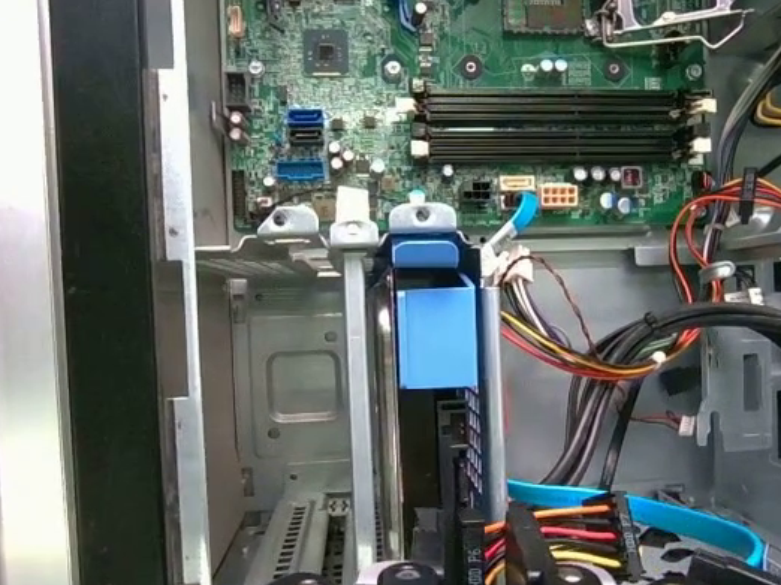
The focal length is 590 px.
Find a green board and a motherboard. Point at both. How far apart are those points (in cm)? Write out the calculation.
Green board: pixel (470, 27), depth ~ 30.0 cm
Motherboard: pixel (446, 72), depth ~ 29.9 cm
Difference across the image ~ 2.7 cm
Depth difference = 30.0 - 29.9 = 0.1 cm
Total distance = sqrt(difference across the image**2 + depth difference**2) = sqrt(2.7**2 + 0.1**2) = 2.7 cm
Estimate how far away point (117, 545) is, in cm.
13.2
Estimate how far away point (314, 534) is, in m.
0.253
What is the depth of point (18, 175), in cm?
29.5
